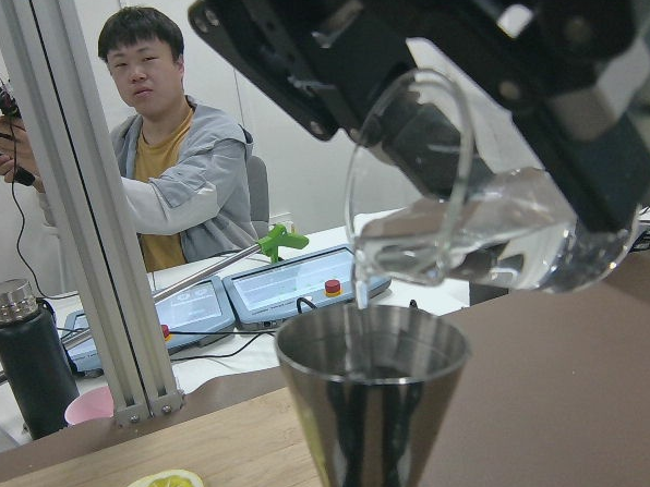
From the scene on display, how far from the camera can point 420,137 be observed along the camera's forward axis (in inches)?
6.89

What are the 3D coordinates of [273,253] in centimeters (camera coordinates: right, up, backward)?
(-11.1, -2.1, -109.1)

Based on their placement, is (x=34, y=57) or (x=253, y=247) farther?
(x=253, y=247)

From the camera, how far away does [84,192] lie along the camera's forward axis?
0.451 meters

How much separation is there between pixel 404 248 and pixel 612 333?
20.64 inches

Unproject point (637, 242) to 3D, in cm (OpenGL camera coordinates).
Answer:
(58.2, 0.2, -93.8)

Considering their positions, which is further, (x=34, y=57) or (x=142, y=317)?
(x=142, y=317)

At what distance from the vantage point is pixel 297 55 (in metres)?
0.163

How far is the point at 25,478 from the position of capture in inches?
18.12

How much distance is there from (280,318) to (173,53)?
71.7 centimetres

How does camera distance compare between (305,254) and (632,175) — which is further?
(305,254)

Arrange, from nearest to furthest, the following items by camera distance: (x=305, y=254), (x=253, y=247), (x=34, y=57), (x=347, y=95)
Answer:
(x=347, y=95), (x=34, y=57), (x=253, y=247), (x=305, y=254)

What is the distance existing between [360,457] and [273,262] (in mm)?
944

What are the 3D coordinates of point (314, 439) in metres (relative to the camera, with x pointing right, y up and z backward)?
(-0.004, -0.074, -0.191)

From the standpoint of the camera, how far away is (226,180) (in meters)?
1.255

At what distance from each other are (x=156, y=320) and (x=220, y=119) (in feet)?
3.004

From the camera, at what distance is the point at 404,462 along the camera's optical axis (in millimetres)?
179

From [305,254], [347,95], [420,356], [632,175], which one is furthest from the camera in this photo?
[305,254]

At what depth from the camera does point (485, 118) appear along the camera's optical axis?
0.514ft

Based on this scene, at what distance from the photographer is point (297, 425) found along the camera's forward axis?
19.06 inches

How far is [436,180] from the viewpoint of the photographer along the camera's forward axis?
0.178 m

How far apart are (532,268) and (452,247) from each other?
0.030 m

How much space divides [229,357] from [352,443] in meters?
0.656
